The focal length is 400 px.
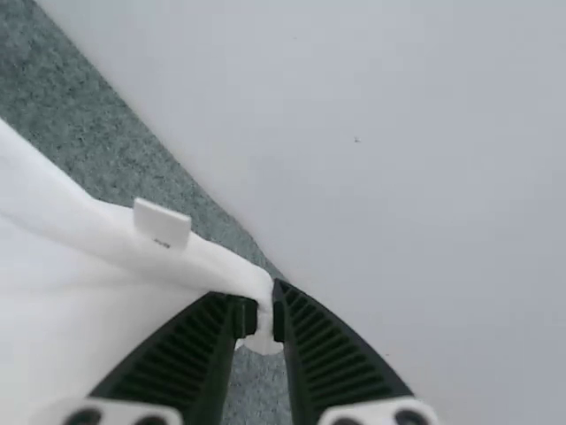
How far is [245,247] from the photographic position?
0.336 meters

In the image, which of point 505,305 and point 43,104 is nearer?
point 43,104

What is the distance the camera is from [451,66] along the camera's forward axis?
23.7 cm

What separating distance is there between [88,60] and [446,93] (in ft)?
0.781

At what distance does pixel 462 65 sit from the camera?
9.26 inches

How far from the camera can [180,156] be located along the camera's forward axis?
1.027 feet

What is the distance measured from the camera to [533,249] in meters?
0.305

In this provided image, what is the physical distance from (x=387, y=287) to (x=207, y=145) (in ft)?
0.669

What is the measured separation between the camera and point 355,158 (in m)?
0.290

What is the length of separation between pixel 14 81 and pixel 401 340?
38.7cm

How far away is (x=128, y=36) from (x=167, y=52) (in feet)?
0.090

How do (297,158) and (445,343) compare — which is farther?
(445,343)

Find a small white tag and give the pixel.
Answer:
[161, 224]

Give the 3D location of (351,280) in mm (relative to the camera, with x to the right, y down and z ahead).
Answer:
(56, 63, 372)

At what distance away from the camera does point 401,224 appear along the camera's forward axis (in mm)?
319

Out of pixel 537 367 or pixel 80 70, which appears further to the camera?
pixel 537 367

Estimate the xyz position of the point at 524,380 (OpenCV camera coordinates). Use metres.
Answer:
(0.232, 0.167, 0.397)

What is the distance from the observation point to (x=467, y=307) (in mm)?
359
